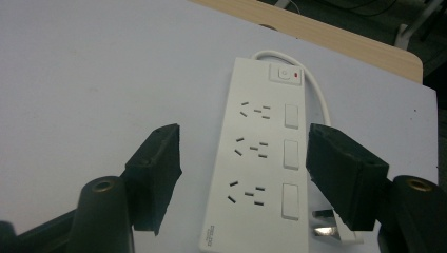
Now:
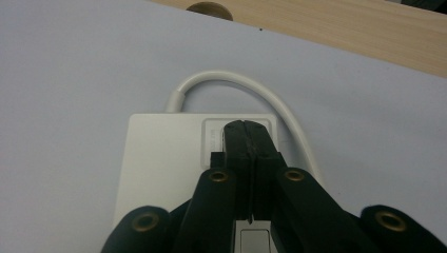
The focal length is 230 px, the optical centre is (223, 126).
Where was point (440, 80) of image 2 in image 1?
[391, 74]
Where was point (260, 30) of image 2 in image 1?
[296, 38]
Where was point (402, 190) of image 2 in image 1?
[364, 116]
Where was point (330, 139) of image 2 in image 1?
[329, 90]
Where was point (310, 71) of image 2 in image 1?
[322, 60]
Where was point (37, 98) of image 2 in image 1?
[181, 51]
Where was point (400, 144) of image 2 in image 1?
[366, 98]
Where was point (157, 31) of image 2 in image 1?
[242, 31]
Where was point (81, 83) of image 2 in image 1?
[203, 48]
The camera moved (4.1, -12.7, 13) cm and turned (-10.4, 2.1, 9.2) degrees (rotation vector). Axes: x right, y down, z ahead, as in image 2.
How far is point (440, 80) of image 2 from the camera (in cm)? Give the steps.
Same point in image 1: (391, 74)
Lens distortion: small
With the camera's turn undone = (391, 74) rotated by (10.4, -2.1, -9.2) degrees = (375, 2)
Disparity in y = 2 − 80 = -78 px
Pixels from centre = 2 − 126 = -124 px
Depth = (focal length × move down − pixels from centre × move ahead) ÷ disparity = (230 × (-12.7) − (-124) × 13) ÷ (-78) = (-2921 − (-1612)) ÷ (-78) = -1309 ÷ (-78) = 16.8 cm
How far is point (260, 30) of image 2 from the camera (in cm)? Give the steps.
Same point in image 1: (296, 38)
Lens distortion: small
With the camera's turn undone = (296, 38) rotated by (10.4, -2.1, -9.2) degrees = (274, -24)
Disparity in y = -24 − 30 = -54 px
Pixels from centre = -24 − 126 = -150 px
Depth = (focal length × move down − pixels from centre × move ahead) ÷ disparity = (230 × (-12.7) − (-150) × 13) ÷ (-54) = (-2921 − (-1950)) ÷ (-54) = -971 ÷ (-54) = 18.0 cm
